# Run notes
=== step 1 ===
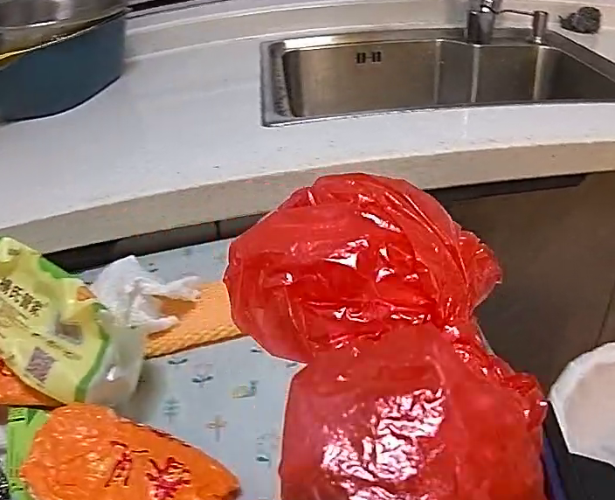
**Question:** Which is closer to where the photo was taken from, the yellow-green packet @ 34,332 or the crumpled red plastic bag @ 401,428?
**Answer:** The crumpled red plastic bag

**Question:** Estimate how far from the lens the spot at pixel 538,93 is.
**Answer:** Approximately 91.9cm

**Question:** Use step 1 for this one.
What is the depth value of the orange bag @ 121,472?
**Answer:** Approximately 28.4cm

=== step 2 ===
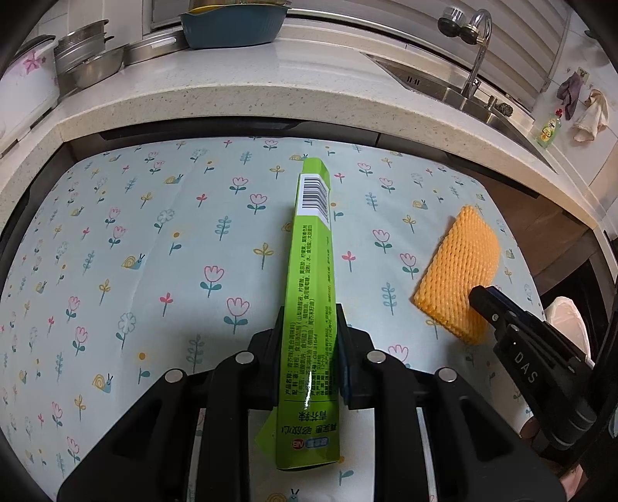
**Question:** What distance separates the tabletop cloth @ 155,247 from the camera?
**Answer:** Approximately 15.9cm

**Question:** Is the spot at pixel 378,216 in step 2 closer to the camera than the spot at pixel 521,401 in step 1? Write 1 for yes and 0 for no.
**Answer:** 0

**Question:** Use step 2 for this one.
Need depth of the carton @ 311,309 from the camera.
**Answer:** Approximately 8.9cm

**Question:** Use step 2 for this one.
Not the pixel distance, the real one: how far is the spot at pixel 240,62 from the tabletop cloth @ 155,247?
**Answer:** Approximately 30.6cm

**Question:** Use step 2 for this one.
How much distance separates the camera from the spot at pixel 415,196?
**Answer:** Approximately 23.3cm

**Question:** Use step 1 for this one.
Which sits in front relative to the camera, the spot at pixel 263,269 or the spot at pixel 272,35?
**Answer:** The spot at pixel 263,269

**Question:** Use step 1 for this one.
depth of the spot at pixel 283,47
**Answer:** Approximately 90.2cm

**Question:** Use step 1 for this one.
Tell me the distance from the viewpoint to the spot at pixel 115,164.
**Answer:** Approximately 55.8cm

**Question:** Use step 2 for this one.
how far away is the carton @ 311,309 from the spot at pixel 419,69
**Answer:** Approximately 87.8cm

